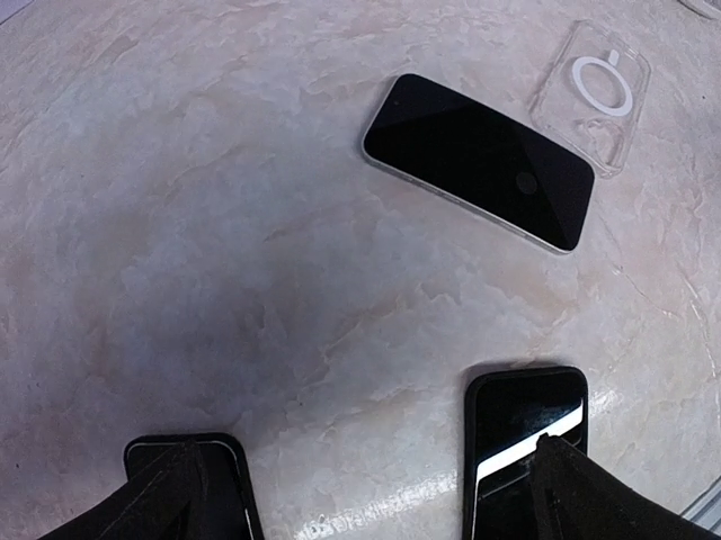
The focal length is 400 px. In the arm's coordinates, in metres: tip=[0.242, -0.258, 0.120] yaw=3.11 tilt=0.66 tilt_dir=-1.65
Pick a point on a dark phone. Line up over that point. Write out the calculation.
Dark phone: at (231, 512)
Where the gripper would land: (358, 409)
Error right in the picture ≈ -0.070 m
Error up in the picture ≈ -0.059 m
Picture right, in the arm's axes = (cos(yaw), sin(yaw)) = (cos(3.11), sin(3.11)) = (-1.000, 0.032)
Picture up, in the arm's axes = (-sin(yaw), cos(yaw)) = (-0.032, -1.000)
Move = error right · picture right + error up · picture up = -0.070 · (-1.000, 0.032) + (-0.059) · (-0.032, -1.000) = (0.072, 0.057) m
Goal = tip + move = (0.242, -0.258) + (0.072, 0.057) = (0.314, -0.201) m
Distance to move = √(0.072² + 0.057²) = 0.092 m
Lined up to begin with (within 0.02 m)? 0.092 ≥ 0.02, so no
